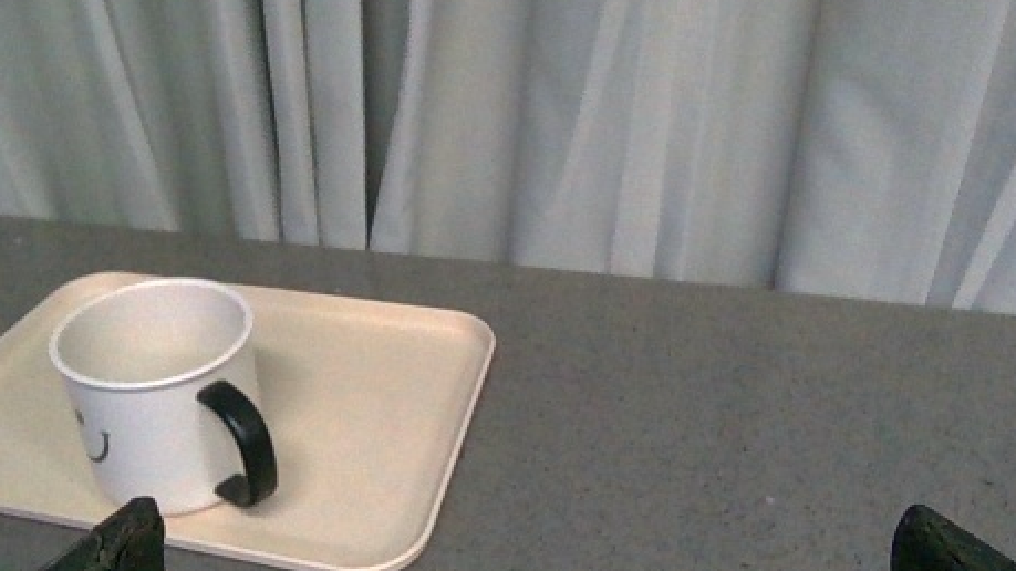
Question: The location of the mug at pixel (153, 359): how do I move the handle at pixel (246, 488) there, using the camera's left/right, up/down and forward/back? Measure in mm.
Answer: left by 58, up by 60 and forward by 40

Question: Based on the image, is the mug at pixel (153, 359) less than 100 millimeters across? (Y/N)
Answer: Y

